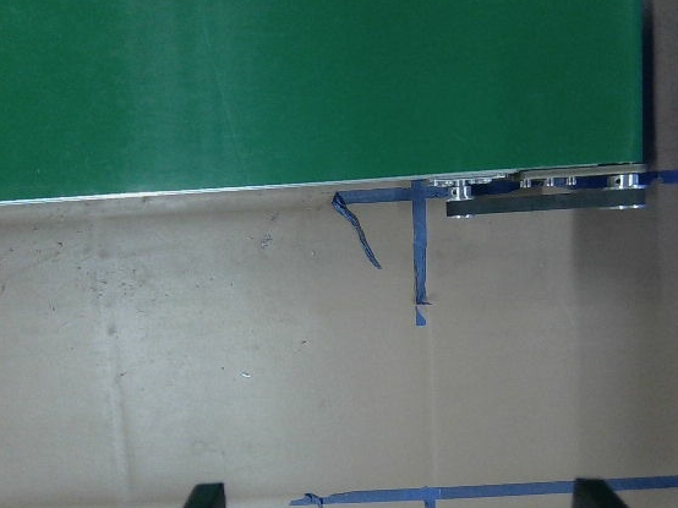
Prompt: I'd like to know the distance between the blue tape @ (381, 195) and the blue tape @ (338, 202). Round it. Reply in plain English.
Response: About 3 cm, straight-line.

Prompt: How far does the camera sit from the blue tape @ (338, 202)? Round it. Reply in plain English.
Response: That's 43 cm.

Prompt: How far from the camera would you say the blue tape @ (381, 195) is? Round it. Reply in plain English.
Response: Roughly 43 cm from the viewpoint.

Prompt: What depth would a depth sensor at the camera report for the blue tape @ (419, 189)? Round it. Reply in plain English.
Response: Roughly 43 cm from the viewpoint.

